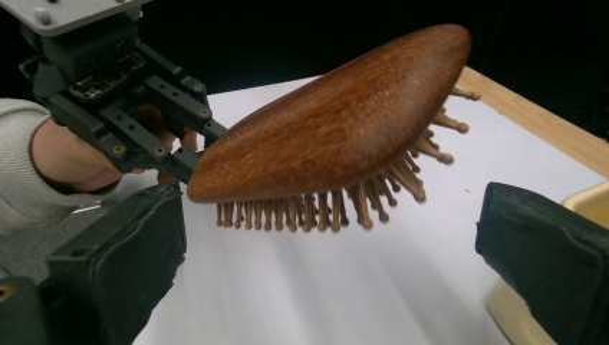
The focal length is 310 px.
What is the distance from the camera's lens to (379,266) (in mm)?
255

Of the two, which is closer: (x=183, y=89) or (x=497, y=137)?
(x=183, y=89)

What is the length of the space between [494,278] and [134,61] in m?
0.310

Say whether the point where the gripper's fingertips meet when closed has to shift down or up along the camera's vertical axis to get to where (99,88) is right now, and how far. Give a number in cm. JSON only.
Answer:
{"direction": "up", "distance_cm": 5.8}

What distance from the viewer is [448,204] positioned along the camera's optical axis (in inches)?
11.94

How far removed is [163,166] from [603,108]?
1.701 m

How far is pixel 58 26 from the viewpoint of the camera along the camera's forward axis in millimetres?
153

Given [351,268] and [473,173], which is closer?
[351,268]

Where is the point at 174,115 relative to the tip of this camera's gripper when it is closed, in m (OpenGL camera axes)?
(-0.098, 0.046, -0.103)

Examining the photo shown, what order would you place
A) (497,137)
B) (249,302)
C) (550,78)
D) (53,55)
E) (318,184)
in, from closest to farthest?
1. (318,184)
2. (53,55)
3. (249,302)
4. (497,137)
5. (550,78)

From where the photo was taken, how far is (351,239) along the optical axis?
0.276 metres

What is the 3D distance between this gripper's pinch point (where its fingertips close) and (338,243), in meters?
0.171

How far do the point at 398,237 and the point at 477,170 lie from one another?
5.37 inches

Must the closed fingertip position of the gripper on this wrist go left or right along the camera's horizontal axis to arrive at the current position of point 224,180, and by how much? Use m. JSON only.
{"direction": "left", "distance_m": 0.040}

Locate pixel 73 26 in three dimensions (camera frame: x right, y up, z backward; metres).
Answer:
(-0.117, 0.074, -0.158)

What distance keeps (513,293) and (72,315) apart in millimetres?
223

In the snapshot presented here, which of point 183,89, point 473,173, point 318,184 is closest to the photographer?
point 318,184

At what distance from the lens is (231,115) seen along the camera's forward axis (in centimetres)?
42.6

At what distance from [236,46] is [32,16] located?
724 millimetres

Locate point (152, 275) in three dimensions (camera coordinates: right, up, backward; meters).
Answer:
(-0.036, -0.024, -0.073)

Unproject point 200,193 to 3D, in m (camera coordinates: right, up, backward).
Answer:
(-0.044, -0.009, -0.134)

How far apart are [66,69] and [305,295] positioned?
21.6cm

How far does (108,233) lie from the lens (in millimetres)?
63

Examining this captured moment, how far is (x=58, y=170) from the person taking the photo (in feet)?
0.771

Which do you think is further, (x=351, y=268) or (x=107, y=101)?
(x=351, y=268)

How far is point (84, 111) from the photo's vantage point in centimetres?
18.1

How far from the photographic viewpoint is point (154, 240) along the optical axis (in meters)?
0.073
